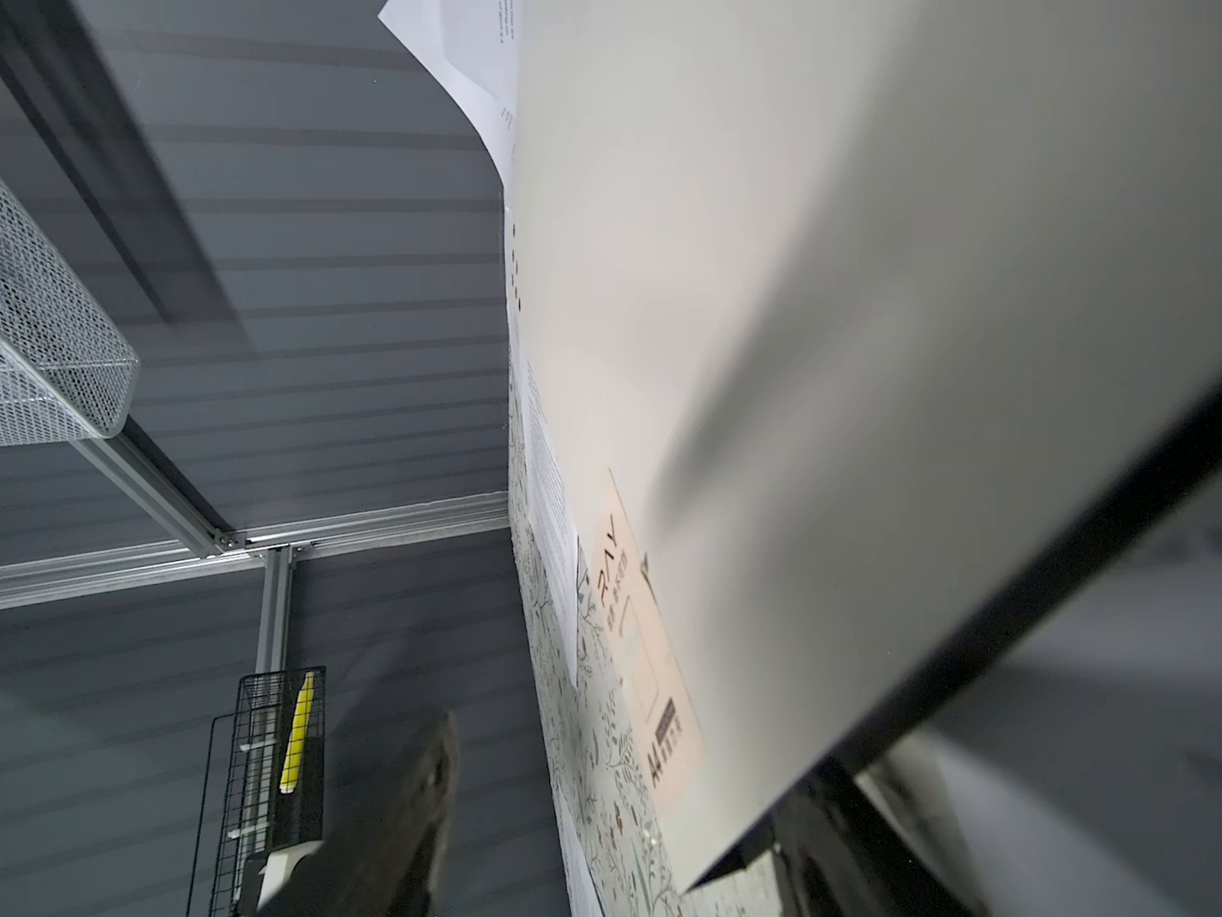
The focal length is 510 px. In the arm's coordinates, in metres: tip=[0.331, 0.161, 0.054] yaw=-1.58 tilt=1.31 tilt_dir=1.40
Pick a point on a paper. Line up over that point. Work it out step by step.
Paper: pixel (658, 701)
Going straight down, the gripper lands at: (813, 692)
Error right in the image ~ -0.045 m
Error up in the image ~ -0.038 m
Image right, in the arm's axes = (cos(yaw), sin(yaw)) = (cos(-1.58), sin(-1.58)) = (-0.009, -1.000)
Image up, in the arm's axes = (-sin(yaw), cos(yaw)) = (1.000, -0.009)
Move = error right * image right + error up * image up = -0.045 * (-0.009, -1.000) + (-0.038) * (1.000, -0.009) = (-0.038, 0.045) m
New position = tip + move = (0.331, 0.161) + (-0.038, 0.045) = (0.293, 0.206) m
Length of the move = sqrt((-0.038)**2 + 0.045**2) = 0.059 m
Lined up before moving (within 0.02 m)? 0.059 >= 0.02, so no
